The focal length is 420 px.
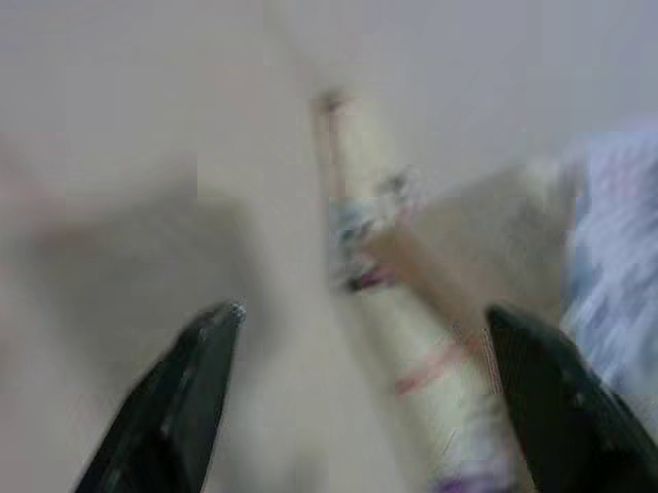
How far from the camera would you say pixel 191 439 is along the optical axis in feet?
0.25

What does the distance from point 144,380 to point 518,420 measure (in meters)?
0.08

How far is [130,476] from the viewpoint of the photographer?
0.204ft

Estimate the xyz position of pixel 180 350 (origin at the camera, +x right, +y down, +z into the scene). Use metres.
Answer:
(-0.029, 0.020, 0.082)

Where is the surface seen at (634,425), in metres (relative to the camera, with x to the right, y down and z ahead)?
(0.049, 0.029, 0.068)

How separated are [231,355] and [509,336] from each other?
66 millimetres

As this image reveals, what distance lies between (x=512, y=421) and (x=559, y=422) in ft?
0.06

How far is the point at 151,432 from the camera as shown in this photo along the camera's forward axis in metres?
0.07

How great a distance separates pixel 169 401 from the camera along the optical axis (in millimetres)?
72

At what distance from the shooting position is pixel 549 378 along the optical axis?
7.9cm

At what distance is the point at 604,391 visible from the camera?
73mm

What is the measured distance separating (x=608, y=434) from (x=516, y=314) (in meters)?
0.04

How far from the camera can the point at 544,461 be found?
0.268ft

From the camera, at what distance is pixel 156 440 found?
0.07 metres

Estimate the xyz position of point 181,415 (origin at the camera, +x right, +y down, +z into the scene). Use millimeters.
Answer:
(-25, 29, 71)

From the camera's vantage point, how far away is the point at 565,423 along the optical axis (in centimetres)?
7.4

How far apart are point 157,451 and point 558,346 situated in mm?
75
